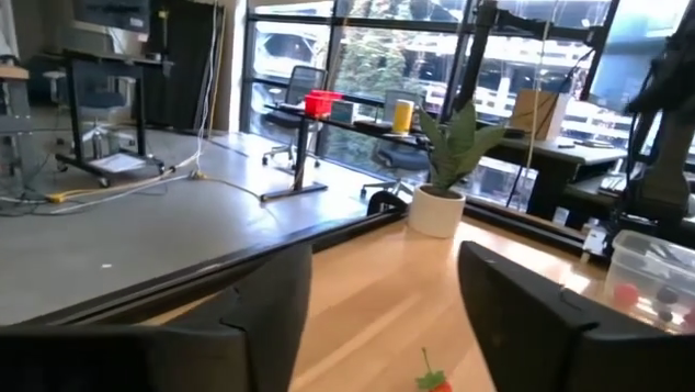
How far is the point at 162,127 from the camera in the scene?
4.317m

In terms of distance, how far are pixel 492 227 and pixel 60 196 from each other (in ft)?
8.956

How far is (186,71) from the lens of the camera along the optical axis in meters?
4.136

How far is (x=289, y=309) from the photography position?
0.279ft

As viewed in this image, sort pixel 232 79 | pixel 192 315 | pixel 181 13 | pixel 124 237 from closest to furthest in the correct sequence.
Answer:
pixel 192 315 → pixel 124 237 → pixel 181 13 → pixel 232 79

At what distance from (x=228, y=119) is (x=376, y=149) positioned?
2205mm

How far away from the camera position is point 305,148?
3.120 metres

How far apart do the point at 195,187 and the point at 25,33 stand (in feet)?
6.298

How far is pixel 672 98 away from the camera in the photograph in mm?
393

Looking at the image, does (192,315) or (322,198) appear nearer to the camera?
(192,315)

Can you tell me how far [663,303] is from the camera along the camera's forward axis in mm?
466

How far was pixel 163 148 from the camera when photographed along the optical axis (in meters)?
3.723

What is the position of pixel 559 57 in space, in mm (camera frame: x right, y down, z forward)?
(1627, -1060, 2684)

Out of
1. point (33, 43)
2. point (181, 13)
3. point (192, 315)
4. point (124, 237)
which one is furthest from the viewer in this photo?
point (181, 13)

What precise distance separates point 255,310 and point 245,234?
2361 millimetres

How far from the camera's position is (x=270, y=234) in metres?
2.378

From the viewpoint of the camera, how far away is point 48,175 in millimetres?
2679

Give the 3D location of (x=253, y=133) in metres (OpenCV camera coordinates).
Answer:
(-1.277, -0.852, 4.857)

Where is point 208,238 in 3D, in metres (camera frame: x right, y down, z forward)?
(-0.855, 0.264, 2.192)

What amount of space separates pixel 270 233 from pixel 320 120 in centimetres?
83.5

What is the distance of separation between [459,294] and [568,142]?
0.988 meters

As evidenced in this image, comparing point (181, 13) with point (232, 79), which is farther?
point (232, 79)

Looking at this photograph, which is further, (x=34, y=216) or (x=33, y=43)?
(x=33, y=43)
